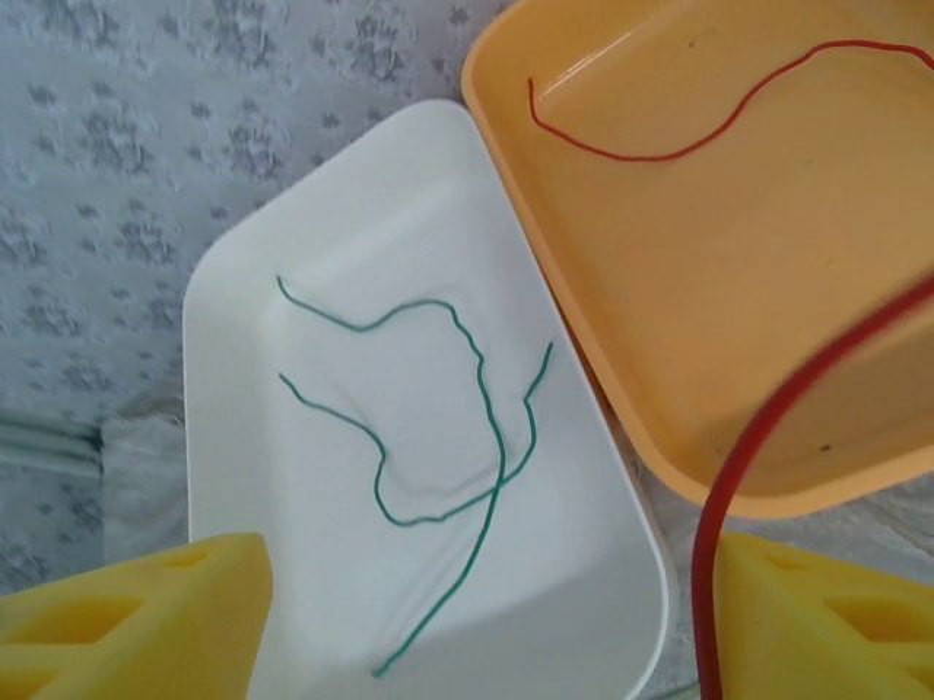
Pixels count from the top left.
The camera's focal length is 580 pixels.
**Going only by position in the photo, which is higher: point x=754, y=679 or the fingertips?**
The fingertips.

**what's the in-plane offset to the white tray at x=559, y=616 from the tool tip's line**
41 mm to the right, 180 mm down.

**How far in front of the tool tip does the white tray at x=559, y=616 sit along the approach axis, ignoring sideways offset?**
Roughly 139 mm.

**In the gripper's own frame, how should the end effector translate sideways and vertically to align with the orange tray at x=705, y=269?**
126 mm to the right, 25 mm down.

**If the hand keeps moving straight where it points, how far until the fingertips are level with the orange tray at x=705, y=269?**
Roughly 243 mm.

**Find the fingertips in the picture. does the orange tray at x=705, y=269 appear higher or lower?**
Higher.

